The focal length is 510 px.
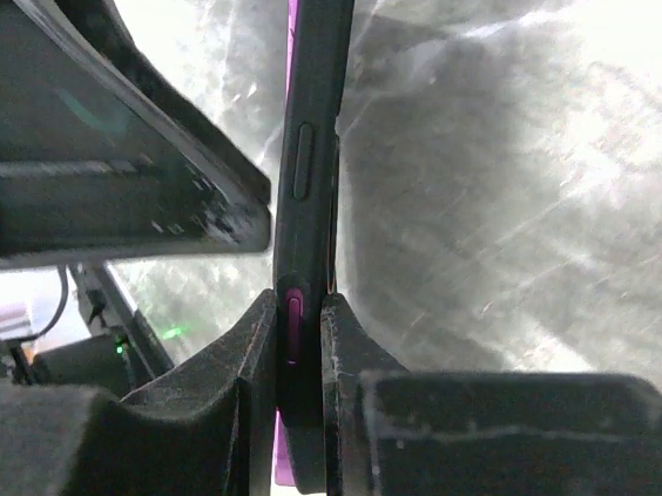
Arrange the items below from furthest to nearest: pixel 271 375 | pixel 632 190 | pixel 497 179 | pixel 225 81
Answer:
pixel 225 81, pixel 497 179, pixel 632 190, pixel 271 375

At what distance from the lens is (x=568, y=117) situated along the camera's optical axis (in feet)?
0.449

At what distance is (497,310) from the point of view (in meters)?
0.164

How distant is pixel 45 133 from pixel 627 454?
0.132 m

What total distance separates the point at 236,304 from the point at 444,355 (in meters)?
0.135

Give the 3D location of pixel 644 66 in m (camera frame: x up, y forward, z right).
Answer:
(0.044, 0.122, 0.076)

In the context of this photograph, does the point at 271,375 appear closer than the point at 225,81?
Yes

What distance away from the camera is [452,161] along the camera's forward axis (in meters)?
0.165

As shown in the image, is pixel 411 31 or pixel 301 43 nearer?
pixel 301 43

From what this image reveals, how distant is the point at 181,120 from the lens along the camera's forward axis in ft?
0.466

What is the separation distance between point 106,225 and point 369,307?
4.30 inches

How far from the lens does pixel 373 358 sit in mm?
93

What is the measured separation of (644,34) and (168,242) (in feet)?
0.424

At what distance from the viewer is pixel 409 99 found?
0.172 meters

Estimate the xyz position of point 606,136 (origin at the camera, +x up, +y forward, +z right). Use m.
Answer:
(0.029, 0.131, 0.071)

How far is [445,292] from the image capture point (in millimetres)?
178

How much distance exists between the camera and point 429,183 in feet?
0.570

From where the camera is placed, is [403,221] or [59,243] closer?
[59,243]

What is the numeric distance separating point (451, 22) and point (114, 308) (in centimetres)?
33.9

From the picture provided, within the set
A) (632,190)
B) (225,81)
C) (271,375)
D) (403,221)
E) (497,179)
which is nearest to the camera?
(271,375)

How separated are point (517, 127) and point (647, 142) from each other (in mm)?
34

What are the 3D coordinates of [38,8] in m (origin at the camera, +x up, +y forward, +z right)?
(0.053, 0.109, -0.065)

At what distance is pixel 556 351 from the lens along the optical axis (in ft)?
0.500
